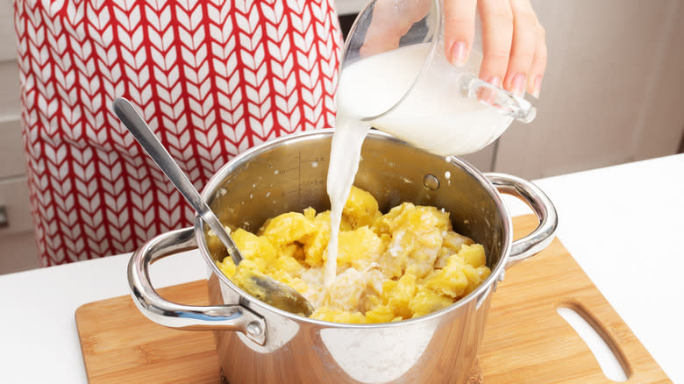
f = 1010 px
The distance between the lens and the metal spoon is sixty-six centimetres.
